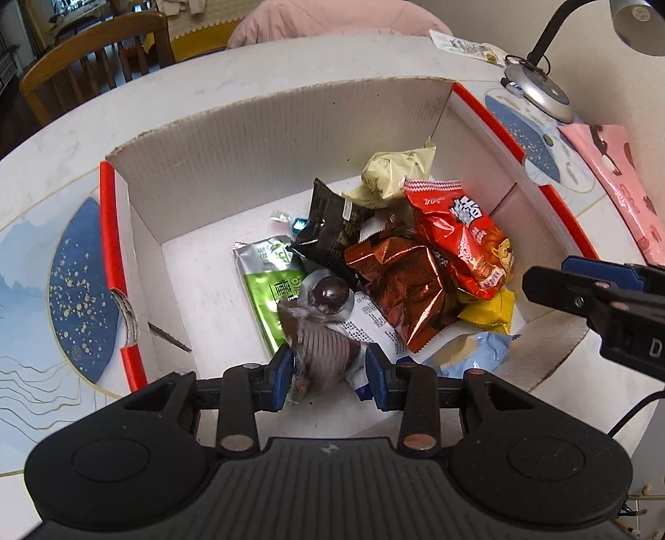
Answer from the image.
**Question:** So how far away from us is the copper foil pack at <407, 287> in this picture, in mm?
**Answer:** 200 millimeters

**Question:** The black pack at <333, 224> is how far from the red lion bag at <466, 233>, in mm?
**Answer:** 91 millimeters

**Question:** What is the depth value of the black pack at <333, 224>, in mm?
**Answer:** 215 millimeters

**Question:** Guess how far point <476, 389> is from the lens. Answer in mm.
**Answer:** 81 millimeters

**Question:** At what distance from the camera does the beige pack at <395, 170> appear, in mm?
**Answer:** 230 millimeters

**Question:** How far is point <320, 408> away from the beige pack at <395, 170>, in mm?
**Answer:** 185 millimeters

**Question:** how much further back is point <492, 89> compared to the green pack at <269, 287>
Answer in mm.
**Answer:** 207 millimeters

